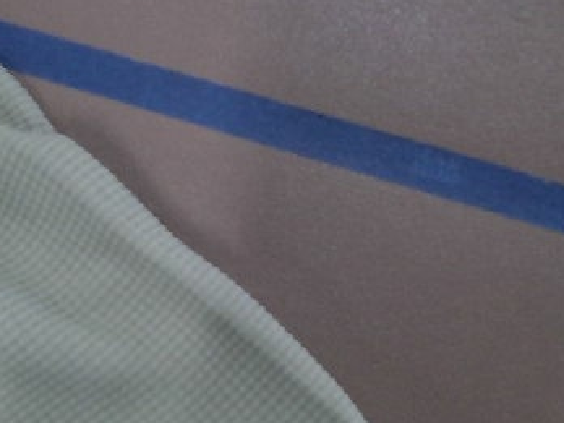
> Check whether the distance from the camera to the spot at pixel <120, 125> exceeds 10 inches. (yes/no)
No
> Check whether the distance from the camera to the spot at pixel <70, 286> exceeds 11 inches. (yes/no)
No
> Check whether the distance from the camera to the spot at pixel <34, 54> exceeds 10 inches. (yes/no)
No
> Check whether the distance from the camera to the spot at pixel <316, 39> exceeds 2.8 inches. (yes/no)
Yes
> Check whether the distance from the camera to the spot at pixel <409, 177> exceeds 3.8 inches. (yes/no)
Yes
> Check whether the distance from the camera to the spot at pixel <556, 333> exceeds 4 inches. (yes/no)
Yes
